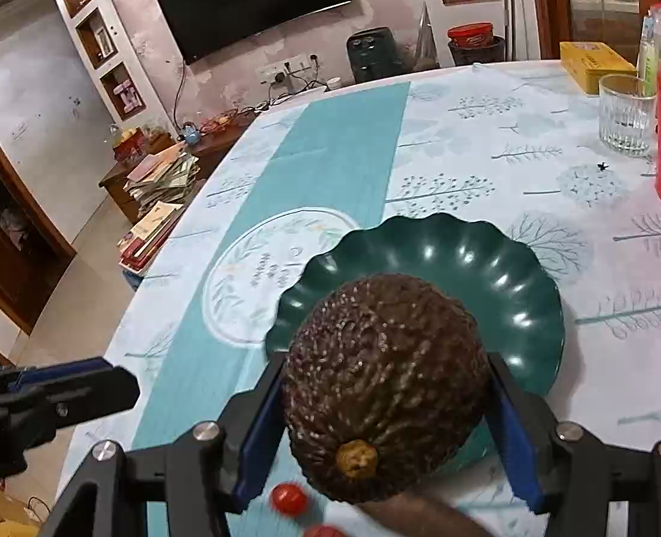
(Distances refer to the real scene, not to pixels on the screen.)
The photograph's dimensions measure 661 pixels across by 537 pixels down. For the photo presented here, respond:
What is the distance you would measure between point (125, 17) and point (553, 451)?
2755 mm

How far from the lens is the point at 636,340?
20.7cm

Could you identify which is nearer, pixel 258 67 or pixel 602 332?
pixel 602 332

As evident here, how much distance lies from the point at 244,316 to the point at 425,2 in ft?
6.042

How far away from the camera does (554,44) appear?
100.6 centimetres

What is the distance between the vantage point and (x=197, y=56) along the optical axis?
1874mm

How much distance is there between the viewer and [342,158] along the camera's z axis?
53.6cm

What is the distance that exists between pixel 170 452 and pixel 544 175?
0.432m

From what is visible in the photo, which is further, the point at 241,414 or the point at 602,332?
the point at 602,332

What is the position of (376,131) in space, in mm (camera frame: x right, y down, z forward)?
(69, -219, 560)

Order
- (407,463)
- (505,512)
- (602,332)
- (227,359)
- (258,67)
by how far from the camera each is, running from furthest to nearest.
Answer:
(258,67), (227,359), (602,332), (505,512), (407,463)

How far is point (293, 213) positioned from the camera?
0.479m

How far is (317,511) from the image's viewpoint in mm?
224

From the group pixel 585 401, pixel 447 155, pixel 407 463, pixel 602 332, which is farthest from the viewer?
pixel 447 155

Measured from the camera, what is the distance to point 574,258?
27.9cm

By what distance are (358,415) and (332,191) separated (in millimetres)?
429

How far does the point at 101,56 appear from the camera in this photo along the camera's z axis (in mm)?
1883

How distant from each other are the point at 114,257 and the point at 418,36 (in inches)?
95.73

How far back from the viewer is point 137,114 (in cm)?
218.8

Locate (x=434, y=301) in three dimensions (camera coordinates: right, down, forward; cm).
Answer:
(2.7, 0.9, 9.3)

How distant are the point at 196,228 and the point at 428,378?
54.2 centimetres

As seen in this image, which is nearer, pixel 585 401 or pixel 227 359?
pixel 585 401

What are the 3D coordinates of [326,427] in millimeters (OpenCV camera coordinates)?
(-2, 36, 79)
